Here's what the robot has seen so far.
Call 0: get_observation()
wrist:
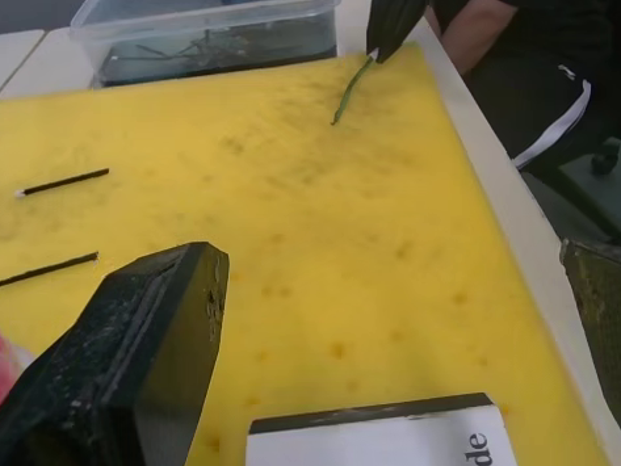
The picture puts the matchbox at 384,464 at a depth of 157 mm.
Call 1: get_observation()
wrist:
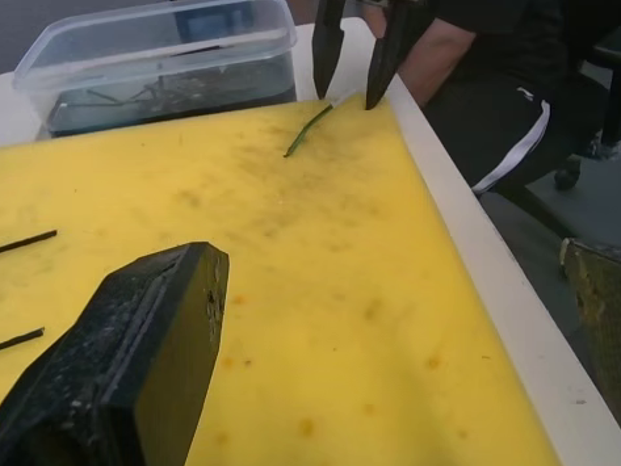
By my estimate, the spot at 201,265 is 84 mm from the camera.
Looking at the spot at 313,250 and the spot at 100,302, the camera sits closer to the spot at 100,302.
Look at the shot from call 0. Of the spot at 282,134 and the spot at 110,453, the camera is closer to the spot at 110,453.
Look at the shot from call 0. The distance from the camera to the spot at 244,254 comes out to 243 mm.
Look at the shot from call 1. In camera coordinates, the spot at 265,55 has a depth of 369 mm.
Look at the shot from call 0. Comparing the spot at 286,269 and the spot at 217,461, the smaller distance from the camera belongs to the spot at 217,461.
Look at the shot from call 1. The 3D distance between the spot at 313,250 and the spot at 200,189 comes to 89 mm.
